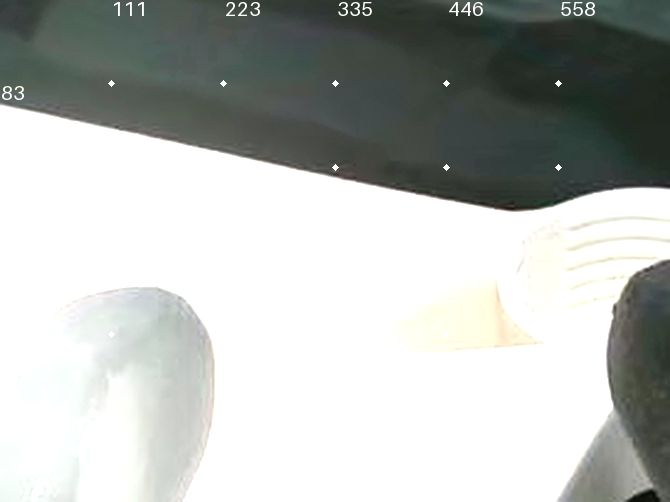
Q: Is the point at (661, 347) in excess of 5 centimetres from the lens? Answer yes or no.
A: yes
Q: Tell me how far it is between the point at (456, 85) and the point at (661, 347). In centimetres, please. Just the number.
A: 30.8
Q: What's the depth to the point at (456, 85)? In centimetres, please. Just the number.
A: 39.1
